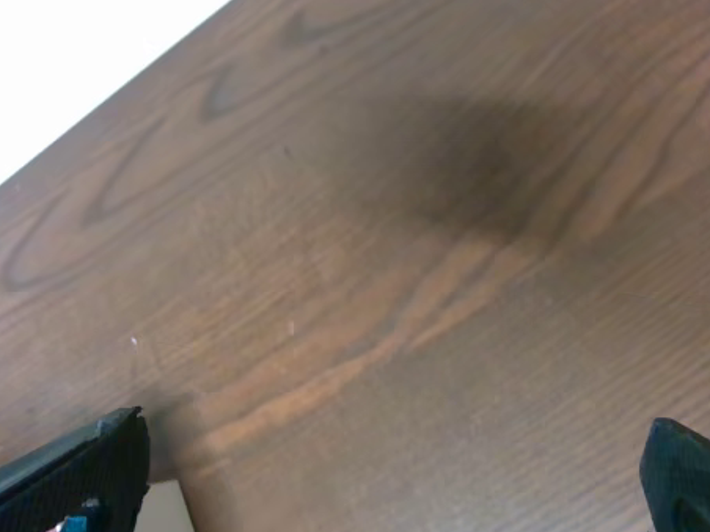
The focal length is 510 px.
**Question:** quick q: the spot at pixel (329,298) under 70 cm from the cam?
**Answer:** Yes

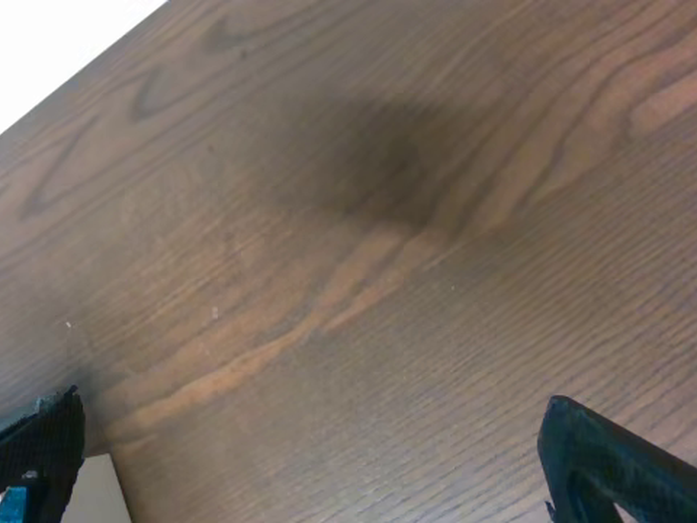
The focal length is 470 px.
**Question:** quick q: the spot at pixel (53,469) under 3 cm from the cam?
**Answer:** No

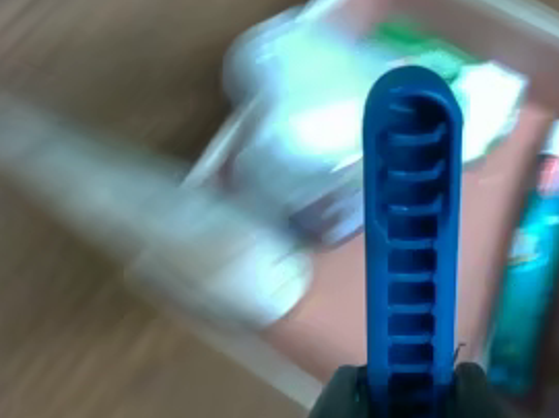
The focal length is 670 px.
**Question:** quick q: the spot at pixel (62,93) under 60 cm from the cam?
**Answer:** Yes

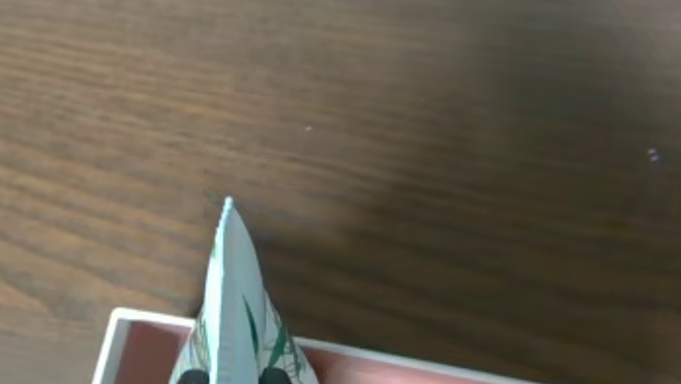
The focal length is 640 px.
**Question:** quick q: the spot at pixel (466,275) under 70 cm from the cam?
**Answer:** Yes

